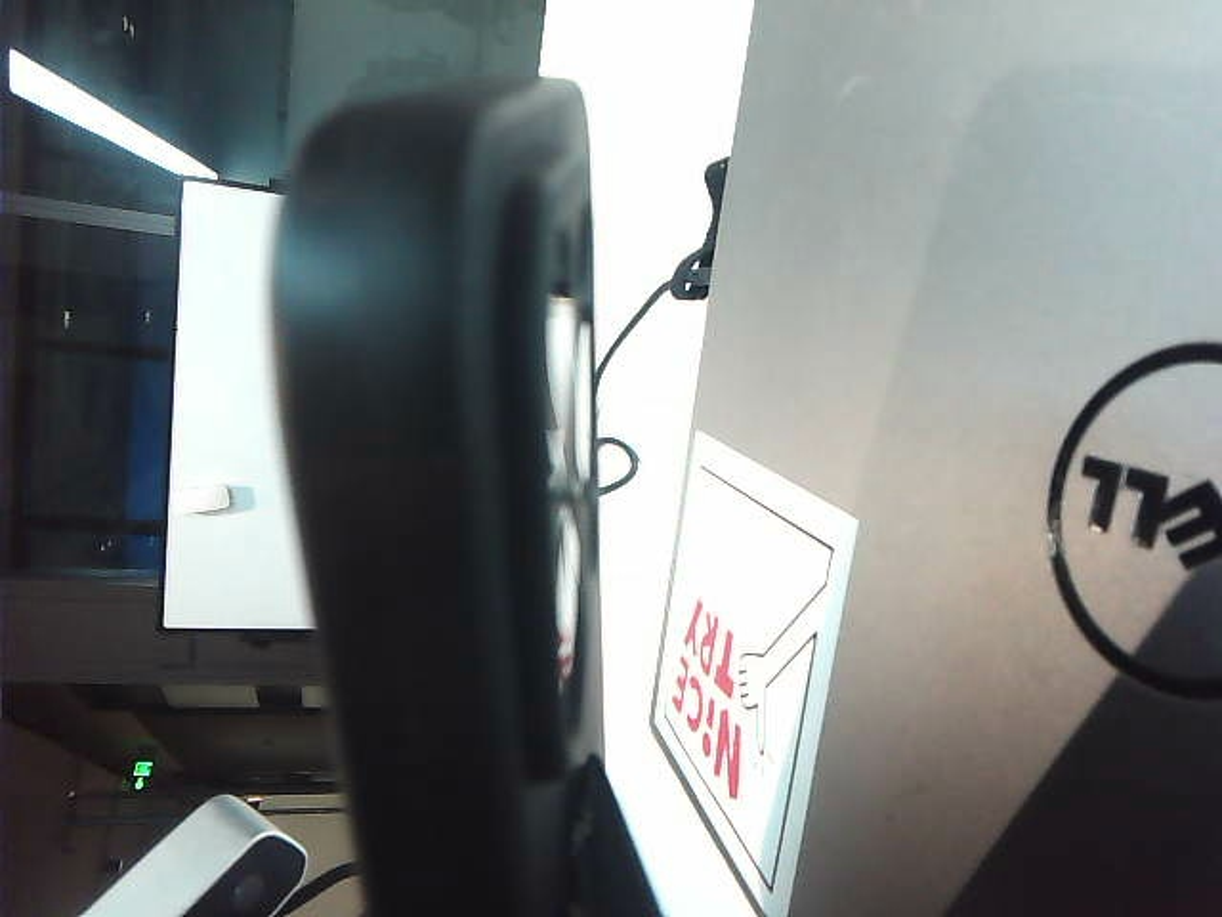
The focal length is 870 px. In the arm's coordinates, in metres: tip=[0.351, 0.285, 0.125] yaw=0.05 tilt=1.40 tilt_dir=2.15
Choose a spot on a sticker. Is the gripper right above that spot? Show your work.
Sticker: pixel (751, 652)
Where the gripper would land: (1050, 822)
Offset right in the image ≈ -0.085 m
Offset up in the image ≈ 0.041 m
Image right, in the arm's axes = (cos(yaw), sin(yaw)) = (cos(0.05), sin(0.05)) = (0.999, 0.050)
Image up, in the arm's axes = (-sin(yaw), cos(yaw)) = (-0.050, 0.999)
Move = offset right × image right + offset up × image up = -0.085 × (0.999, 0.050) + 0.041 × (-0.050, 0.999) = (-0.087, 0.037) m
New position = tip + move = (0.351, 0.285) + (-0.087, 0.037) = (0.264, 0.322) m
Length of the move = √((-0.087)² + 0.037²) = 0.095 m
Lined up (within 0.02 m)? 0.095 ≥ 0.02, so no
